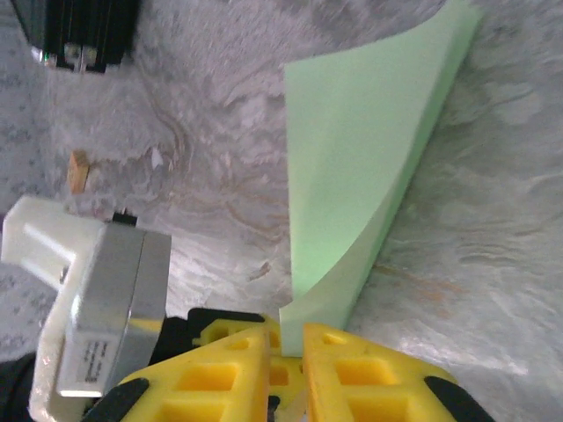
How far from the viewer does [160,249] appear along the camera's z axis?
4.48 inches

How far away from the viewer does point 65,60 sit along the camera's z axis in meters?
0.265

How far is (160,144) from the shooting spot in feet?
0.920

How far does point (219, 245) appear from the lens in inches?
9.22

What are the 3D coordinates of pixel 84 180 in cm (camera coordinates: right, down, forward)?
(-26.5, -4.1, 45.7)

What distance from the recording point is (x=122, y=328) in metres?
0.090

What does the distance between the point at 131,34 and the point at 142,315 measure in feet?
0.937

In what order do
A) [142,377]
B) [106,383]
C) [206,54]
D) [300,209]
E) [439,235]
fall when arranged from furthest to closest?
1. [206,54]
2. [300,209]
3. [439,235]
4. [106,383]
5. [142,377]

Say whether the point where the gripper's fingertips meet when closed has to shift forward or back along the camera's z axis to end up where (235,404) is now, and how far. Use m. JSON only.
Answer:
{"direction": "back", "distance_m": 0.037}

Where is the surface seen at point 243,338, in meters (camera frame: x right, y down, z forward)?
(-0.009, 0.030, 0.082)

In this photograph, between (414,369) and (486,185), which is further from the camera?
(486,185)

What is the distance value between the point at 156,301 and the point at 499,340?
111 mm

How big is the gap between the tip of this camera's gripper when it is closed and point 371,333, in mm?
73

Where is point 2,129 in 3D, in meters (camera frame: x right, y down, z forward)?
(-0.550, -0.160, 0.667)

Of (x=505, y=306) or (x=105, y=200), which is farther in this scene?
(x=105, y=200)

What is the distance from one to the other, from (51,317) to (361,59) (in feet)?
0.449

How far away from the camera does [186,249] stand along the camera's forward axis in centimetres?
27.1

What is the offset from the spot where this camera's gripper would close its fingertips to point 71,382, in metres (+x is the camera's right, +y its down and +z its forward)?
(-0.061, 0.013, 0.003)

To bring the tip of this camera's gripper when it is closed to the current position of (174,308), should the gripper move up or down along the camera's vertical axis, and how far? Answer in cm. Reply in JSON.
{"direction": "down", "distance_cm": 5.0}

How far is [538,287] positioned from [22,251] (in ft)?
0.543

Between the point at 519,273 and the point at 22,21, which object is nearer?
the point at 519,273

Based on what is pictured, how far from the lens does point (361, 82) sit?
0.138 m

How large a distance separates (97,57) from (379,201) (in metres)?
0.265

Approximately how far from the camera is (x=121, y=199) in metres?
0.366

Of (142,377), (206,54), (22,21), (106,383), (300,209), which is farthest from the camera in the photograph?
(22,21)

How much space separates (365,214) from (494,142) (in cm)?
5.4

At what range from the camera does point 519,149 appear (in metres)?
0.103
